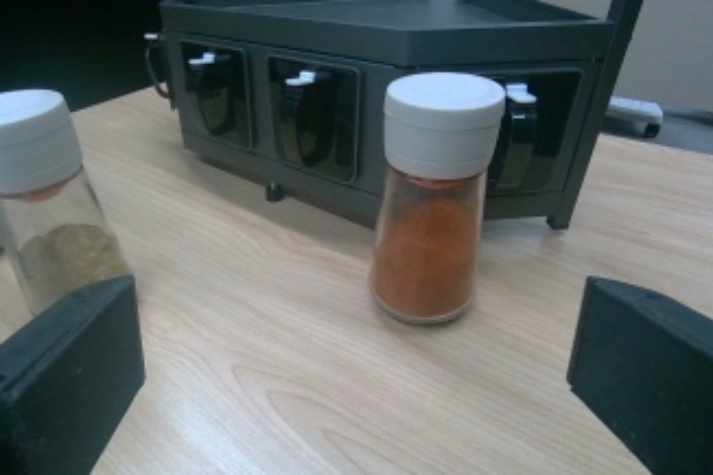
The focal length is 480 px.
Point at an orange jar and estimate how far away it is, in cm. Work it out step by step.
Position in the image: (429, 198)
Opposite edges: (426, 322), (446, 73)
Apparent size = sqrt((446 - 426)^2 + (322 - 73)^2) = 250 px
Actual size: about 14.2 cm
Distance = focal length * actual size / apparent size = 480 * 14.2 / 250 = 27.3 cm
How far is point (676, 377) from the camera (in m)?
0.075
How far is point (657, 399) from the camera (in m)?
0.079
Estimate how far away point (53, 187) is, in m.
0.258
